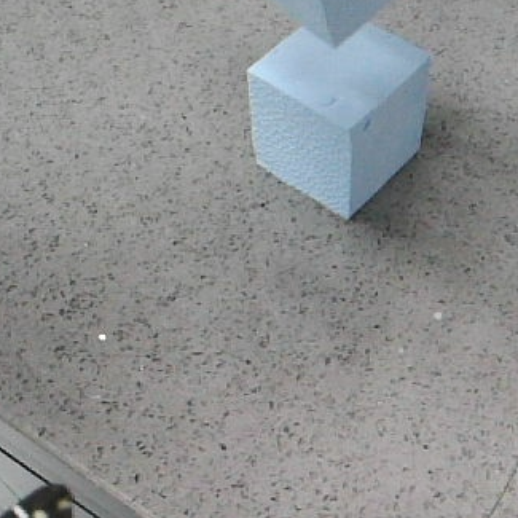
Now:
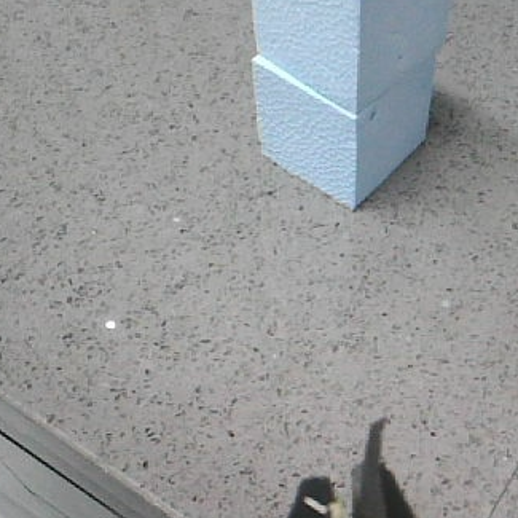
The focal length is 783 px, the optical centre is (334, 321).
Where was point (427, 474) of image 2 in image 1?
[420, 487]
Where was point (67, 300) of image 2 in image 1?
[59, 312]
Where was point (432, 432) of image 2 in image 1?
[425, 445]
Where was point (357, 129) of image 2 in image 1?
[352, 140]
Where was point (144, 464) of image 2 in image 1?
[135, 477]
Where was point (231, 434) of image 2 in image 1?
[223, 447]
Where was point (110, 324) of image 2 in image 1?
[102, 336]
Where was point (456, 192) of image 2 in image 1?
[448, 203]
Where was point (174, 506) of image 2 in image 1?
out of view
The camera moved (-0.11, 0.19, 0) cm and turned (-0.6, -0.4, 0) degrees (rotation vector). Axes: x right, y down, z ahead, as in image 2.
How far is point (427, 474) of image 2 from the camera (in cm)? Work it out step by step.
Same point in image 1: (420, 487)
Lens distortion: small
Without the rotation = (420, 487) rotated by (0.6, 0.4, 0) degrees = (425, 479)
Disparity in y = 479 - 474 = 5 px, too small to triangulate
Depth by eye: about 30.7 cm
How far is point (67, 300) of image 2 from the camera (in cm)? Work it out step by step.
Same point in image 1: (59, 312)
Lens distortion: small
Without the rotation = (59, 312) rotated by (0.6, 0.4, 0) degrees = (65, 304)
Disparity in y = 304 - 300 = 4 px, too small to triangulate
Depth by eye: about 34.9 cm
